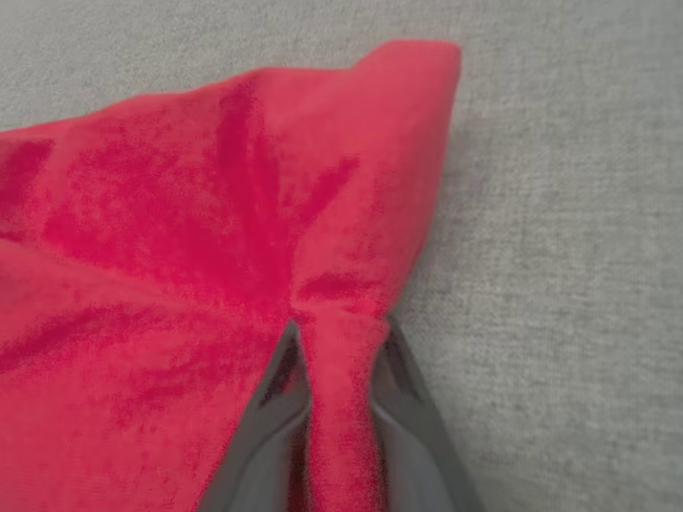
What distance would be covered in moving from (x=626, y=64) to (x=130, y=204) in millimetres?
121

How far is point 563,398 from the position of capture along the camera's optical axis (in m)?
0.09

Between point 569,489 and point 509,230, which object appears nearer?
point 569,489

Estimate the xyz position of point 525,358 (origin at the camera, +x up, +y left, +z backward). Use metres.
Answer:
(-0.019, -0.034, -0.097)

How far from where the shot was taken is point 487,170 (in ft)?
0.39

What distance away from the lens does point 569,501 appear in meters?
0.08

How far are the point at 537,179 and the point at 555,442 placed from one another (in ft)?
0.18

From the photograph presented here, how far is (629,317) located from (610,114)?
4.9 cm

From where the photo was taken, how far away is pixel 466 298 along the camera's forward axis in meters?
0.11

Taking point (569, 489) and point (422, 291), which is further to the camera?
point (422, 291)

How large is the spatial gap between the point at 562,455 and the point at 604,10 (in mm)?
113

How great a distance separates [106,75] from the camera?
0.21 m

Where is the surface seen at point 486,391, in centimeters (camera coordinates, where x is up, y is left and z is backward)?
(-2.5, -2.7, -9.7)

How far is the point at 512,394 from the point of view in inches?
3.72

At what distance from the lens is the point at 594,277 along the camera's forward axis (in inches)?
3.88

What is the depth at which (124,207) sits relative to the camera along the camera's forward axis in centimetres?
11.9

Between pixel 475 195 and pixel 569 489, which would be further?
pixel 475 195

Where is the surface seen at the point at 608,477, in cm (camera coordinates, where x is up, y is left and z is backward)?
(-3.5, -4.2, -8.3)

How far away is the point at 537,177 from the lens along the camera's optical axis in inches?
4.49

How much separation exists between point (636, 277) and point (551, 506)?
0.141 ft

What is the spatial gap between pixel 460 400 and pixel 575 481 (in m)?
0.02
